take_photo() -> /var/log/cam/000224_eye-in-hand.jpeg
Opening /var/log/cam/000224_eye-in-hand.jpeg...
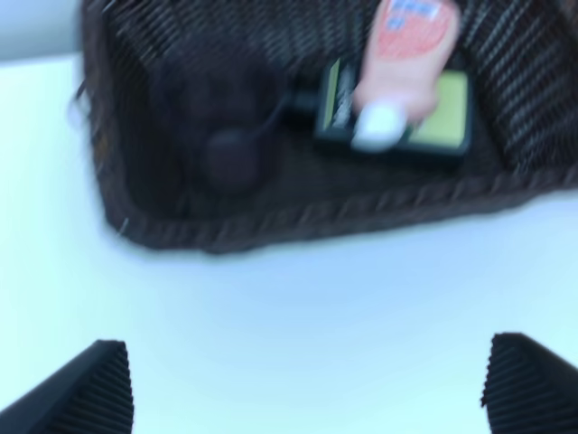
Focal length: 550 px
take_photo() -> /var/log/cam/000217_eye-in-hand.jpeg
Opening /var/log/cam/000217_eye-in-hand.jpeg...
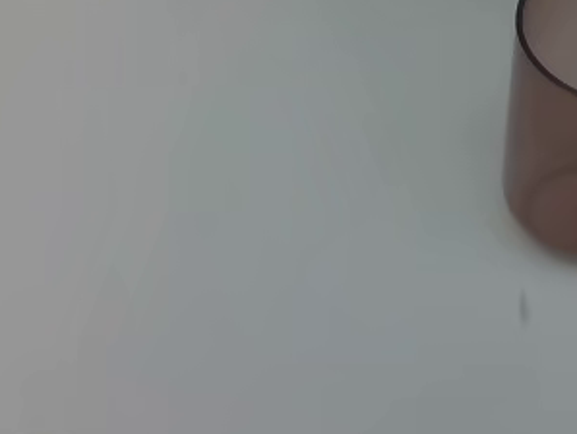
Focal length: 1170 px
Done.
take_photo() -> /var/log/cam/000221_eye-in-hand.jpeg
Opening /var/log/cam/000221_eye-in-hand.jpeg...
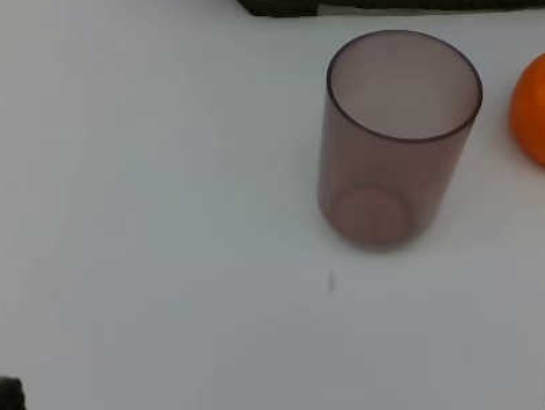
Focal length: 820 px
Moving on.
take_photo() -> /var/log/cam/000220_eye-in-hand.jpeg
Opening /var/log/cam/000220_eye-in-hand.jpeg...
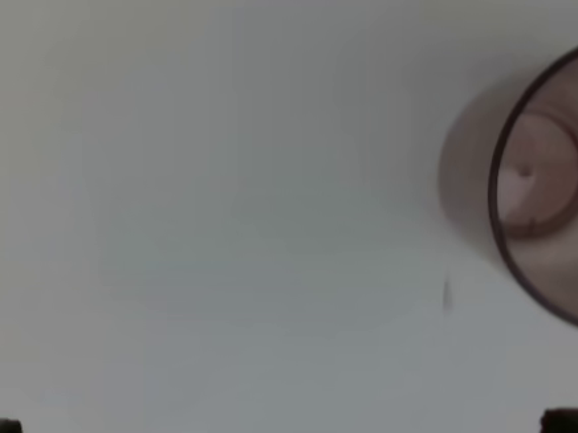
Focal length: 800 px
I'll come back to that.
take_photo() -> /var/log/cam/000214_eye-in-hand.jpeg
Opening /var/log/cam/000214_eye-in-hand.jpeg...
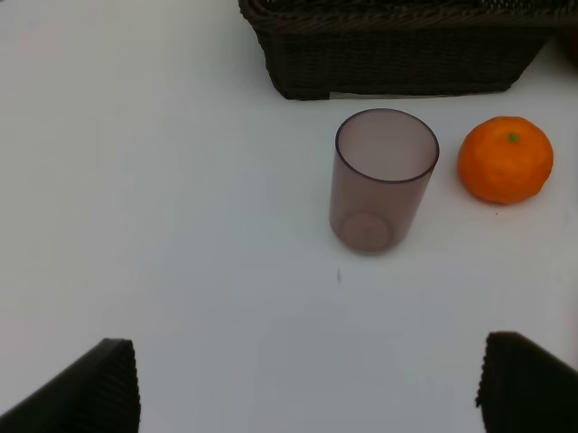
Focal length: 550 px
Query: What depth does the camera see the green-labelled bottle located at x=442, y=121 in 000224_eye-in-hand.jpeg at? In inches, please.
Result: 14.9 inches
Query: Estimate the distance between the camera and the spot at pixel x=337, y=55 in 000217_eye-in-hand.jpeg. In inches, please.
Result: 19.2 inches
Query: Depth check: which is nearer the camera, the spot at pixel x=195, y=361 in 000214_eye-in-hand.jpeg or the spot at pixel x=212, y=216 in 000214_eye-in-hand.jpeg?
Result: the spot at pixel x=195, y=361 in 000214_eye-in-hand.jpeg
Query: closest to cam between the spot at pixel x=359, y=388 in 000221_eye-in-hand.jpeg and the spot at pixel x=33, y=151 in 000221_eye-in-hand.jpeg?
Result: the spot at pixel x=359, y=388 in 000221_eye-in-hand.jpeg
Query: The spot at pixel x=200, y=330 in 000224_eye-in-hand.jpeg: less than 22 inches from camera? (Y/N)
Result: Y
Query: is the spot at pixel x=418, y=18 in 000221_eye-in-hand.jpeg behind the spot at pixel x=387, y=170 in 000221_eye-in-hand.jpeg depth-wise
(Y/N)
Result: Y
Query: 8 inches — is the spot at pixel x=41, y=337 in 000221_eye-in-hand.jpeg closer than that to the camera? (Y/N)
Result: N
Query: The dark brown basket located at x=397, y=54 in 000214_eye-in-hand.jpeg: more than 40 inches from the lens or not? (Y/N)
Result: N
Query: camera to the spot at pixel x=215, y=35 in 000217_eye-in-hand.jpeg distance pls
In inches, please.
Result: 19.6 inches
